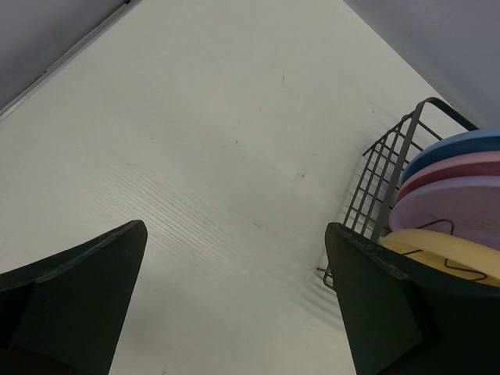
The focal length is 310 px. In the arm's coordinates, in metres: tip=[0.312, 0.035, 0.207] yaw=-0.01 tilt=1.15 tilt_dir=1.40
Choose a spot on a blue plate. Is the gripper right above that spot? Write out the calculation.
Blue plate: at (485, 140)
Spot straight below the gripper: (179, 247)
Error right in the image ≈ 0.248 m
Error up in the image ≈ 0.094 m
Image right, in the arm's axes = (cos(yaw), sin(yaw)) = (cos(-0.01), sin(-0.01)) = (1.000, -0.010)
Image up, in the arm's axes = (-sin(yaw), cos(yaw)) = (0.010, 1.000)
Move = error right * image right + error up * image up = 0.248 * (1.000, -0.010) + 0.094 * (0.010, 1.000) = (0.249, 0.092) m
Goal = tip + move = (0.312, 0.035) + (0.249, 0.092) = (0.561, 0.127) m
Distance to move = sqrt(0.249^2 + 0.092^2) = 0.265 m
Lined up (within 0.02 m)? 0.265 >= 0.02, so no
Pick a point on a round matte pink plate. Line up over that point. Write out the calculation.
Round matte pink plate: at (467, 201)
Spot straight below the gripper: (179, 247)
Error right in the image ≈ 0.246 m
Error up in the image ≈ 0.041 m
Image right, in the arm's axes = (cos(yaw), sin(yaw)) = (cos(-0.01), sin(-0.01)) = (1.000, -0.010)
Image up, in the arm's axes = (-sin(yaw), cos(yaw)) = (0.010, 1.000)
Move = error right * image right + error up * image up = 0.246 * (1.000, -0.010) + 0.041 * (0.010, 1.000) = (0.246, 0.039) m
Goal = tip + move = (0.312, 0.035) + (0.246, 0.039) = (0.558, 0.074) m
Distance to move = sqrt(0.246^2 + 0.039^2) = 0.249 m
Lined up before the move (within 0.02 m)? 0.249 >= 0.02, so no
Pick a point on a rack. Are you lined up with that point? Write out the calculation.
Rack: at (369, 210)
Spot straight below the gripper: (179, 247)
Error right in the image ≈ 0.221 m
Error up in the image ≈ 0.048 m
Image right, in the arm's axes = (cos(yaw), sin(yaw)) = (cos(-0.01), sin(-0.01)) = (1.000, -0.010)
Image up, in the arm's axes = (-sin(yaw), cos(yaw)) = (0.010, 1.000)
Move = error right * image right + error up * image up = 0.221 * (1.000, -0.010) + 0.048 * (0.010, 1.000) = (0.221, 0.046) m
Goal = tip + move = (0.312, 0.035) + (0.221, 0.046) = (0.533, 0.081) m
Distance to move = sqrt(0.221^2 + 0.046^2) = 0.226 m
Lined up (within 0.02 m)? 0.226 >= 0.02, so no
